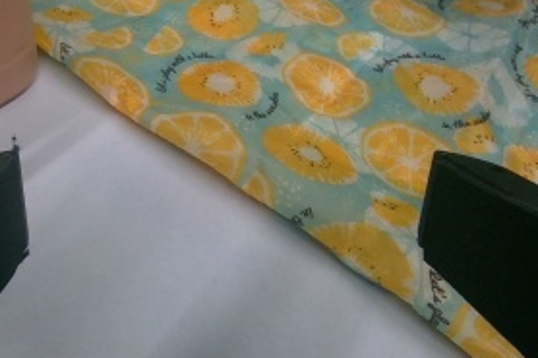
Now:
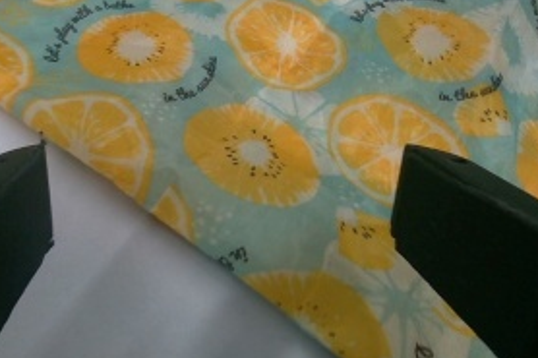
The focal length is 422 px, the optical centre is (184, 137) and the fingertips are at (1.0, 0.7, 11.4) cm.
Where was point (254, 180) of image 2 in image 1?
[314, 168]
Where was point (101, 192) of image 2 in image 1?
[206, 176]
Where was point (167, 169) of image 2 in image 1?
[255, 158]
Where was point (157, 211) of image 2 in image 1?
[247, 188]
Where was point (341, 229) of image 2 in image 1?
[375, 202]
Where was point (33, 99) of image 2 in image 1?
[157, 113]
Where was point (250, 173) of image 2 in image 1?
[310, 164]
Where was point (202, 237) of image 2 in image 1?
[280, 202]
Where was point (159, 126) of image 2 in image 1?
[246, 133]
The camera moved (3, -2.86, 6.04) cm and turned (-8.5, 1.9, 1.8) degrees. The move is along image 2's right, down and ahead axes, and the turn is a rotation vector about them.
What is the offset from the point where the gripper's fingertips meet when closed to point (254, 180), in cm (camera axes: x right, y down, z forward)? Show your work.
In image 1: (314, 168)
Lens distortion: small
Without the rotation = (314, 168) rotated by (8.5, -1.9, -1.8) degrees = (299, 101)
Parallax in y = 101 - 180 = -79 px
Pixels from centre = 101 - 137 = -36 px
Depth = (focal length · move down - pixels from centre · move ahead) / parallax = (422 · (-2.86) - (-36) · 6.04) / (-79) = (-1206.92 - (-217.44)) / (-79) = -989.48 / (-79) = 12.5 cm
Right of the camera = (x - centre x) · depth / focal length = (254 - 184) · 12.5 / 422 = 2.1 cm
Down from the camera = (y - centre y) · depth / focal length = (180 - 137) · 12.5 / 422 = 1.3 cm
Offset = (right, down, depth) - fingertips = (2.1, 1.3, 12.5) - (1.0, 0.7, 11.4) = (1.1, 0.6, 1.1) cm
Between the fingers? maybe
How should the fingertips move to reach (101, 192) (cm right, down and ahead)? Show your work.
In image 1: (206, 176)
Lens distortion: small
Without the rotation = (206, 176) rotated by (8.5, -1.9, -1.8) degrees = (192, 113)
Parallax in x = 192 - 101 = 91 px
Pixels from centre = 192 - 184 = 8 px
Depth = (focal length · move right - pixels from centre · move ahead) / parallax = (422 · 3 - 8 · 6.04) / 91 = (1266 - 48.32) / 91 = 1217.68 / 91 = 13.4 cm
Right of the camera = (x - centre x) · depth / focal length = (101 - 184) · 13.4 / 422 = -2.6 cm
Down from the camera = (y - centre y) · depth / focal length = (192 - 137) · 13.4 / 422 = 1.7 cm
Offset = (right, down, depth) - fingertips = (-2.6, 1.7, 13.4) - (1.0, 0.7, 11.4) = (-3.6, 1.0, 2.0) cm
Between the fingers? no
